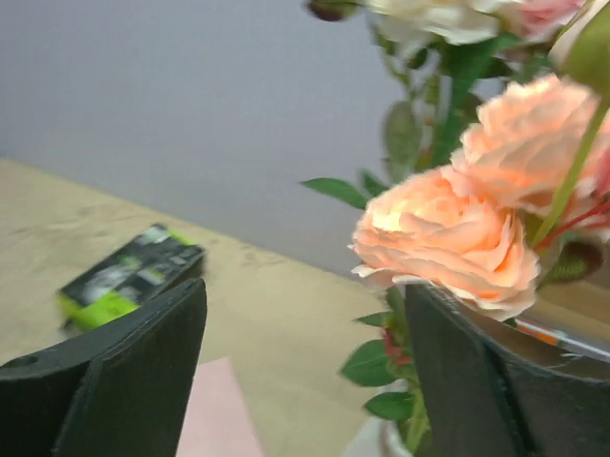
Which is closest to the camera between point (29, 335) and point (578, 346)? Point (578, 346) is nearer.
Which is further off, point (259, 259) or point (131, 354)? Point (259, 259) is deeper.
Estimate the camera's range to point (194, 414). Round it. Looks like 19 in.
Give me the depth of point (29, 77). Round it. Point (29, 77) sits about 26 in away.
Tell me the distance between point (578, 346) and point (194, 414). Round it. About 16 in apart.
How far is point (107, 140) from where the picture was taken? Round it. Approximately 27 in.
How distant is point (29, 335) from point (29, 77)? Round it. Roughly 16 in in a straight line.
